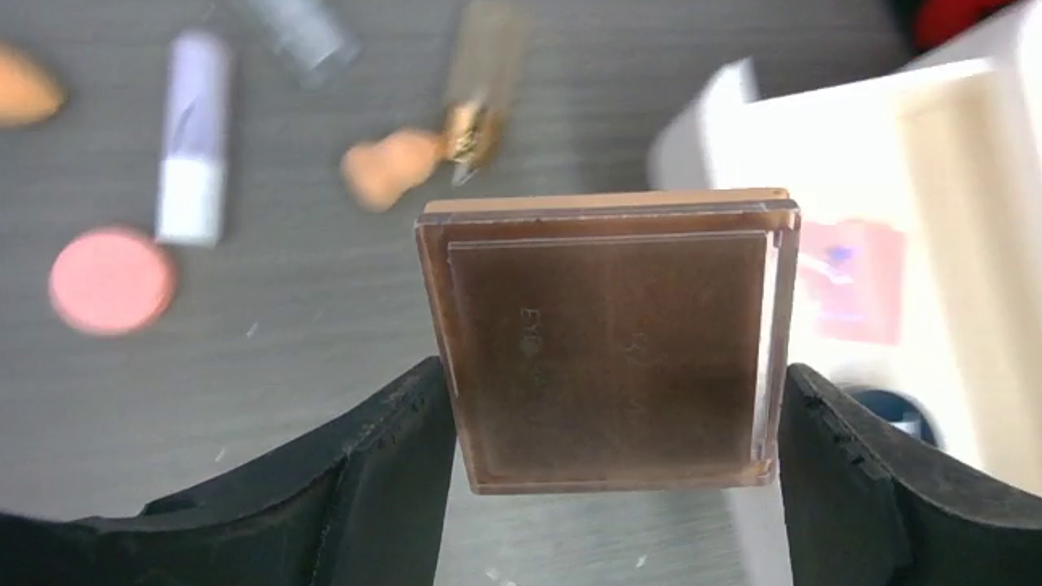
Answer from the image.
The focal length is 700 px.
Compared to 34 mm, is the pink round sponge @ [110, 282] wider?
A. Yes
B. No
A. Yes
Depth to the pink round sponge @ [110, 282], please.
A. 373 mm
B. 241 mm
A. 373 mm
